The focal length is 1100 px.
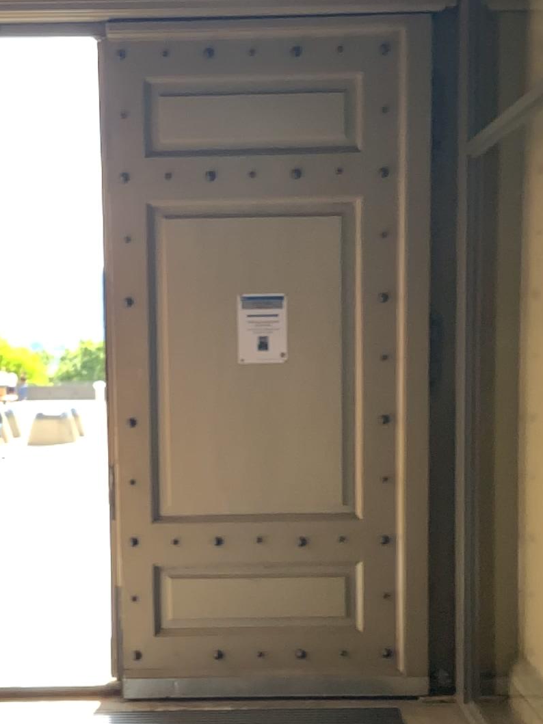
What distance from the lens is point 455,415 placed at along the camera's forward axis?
467cm

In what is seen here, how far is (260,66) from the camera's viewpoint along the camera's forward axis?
4.71m

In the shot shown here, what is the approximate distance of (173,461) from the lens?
475cm

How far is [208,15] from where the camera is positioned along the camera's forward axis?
184 inches

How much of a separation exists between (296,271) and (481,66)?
113 cm

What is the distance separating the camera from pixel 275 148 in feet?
15.5

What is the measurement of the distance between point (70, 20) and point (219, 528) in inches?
87.7

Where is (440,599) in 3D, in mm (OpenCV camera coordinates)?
(720, 1019, 4688)

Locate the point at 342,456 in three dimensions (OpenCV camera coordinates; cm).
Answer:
(31, 41, 477)

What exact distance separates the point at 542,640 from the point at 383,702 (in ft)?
2.71

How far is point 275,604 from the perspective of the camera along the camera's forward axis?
477 cm

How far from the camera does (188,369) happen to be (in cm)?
474

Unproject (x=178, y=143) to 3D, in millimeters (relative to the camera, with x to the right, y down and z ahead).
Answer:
(-397, -923, 4720)

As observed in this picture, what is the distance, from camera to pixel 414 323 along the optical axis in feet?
15.4

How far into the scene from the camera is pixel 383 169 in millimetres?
4752
